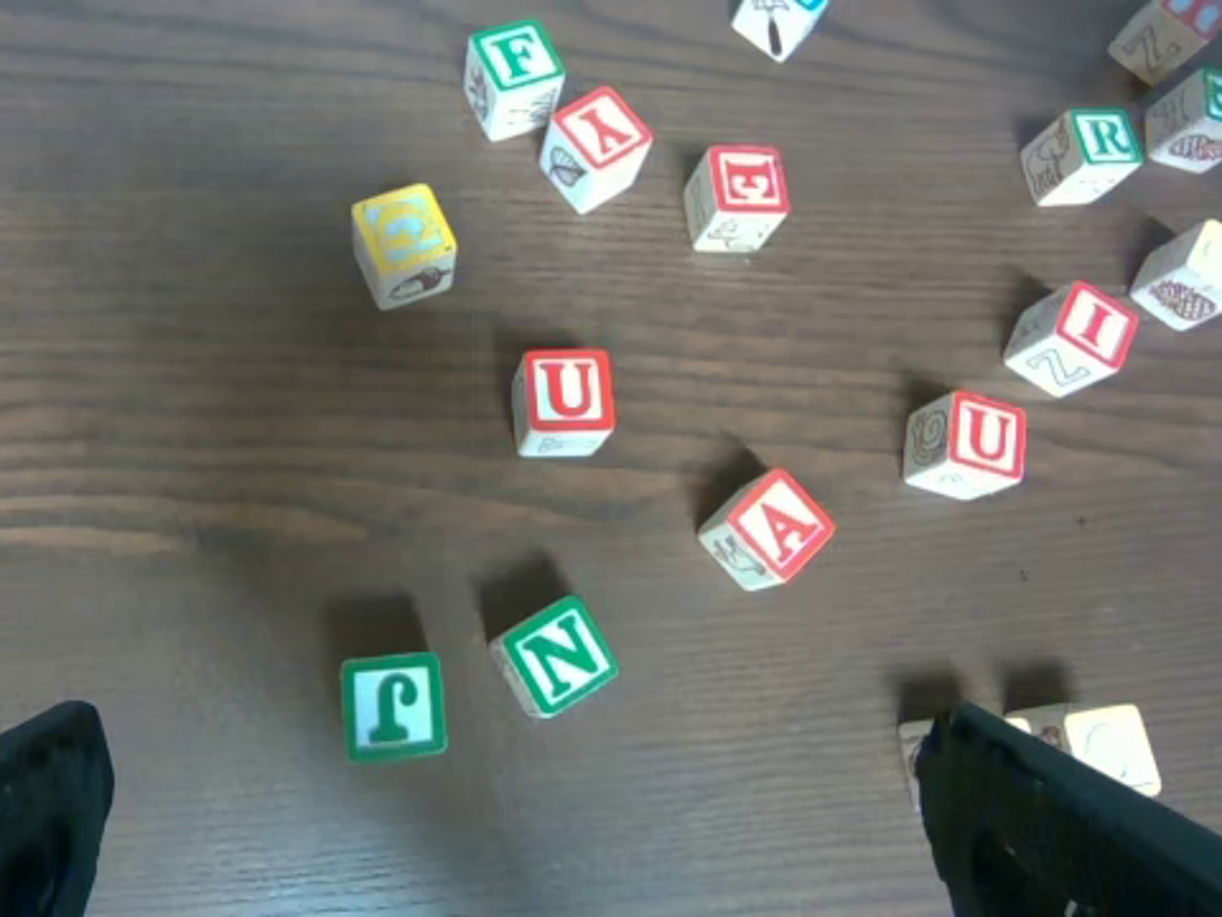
To push the yellow-faced cube at (403, 230) off the nearer of the photo's left and right edges, which side of it do I poke, right or left?

right

If you covered the half of the photo that does show the green block at (390, 683), which half would stay visible, left or right?

right

With a gradient filter shading the upper part of the frame, which of the green block at (390, 683) or the yellow-faced cube at (403, 230) receives heavier shading?

the yellow-faced cube

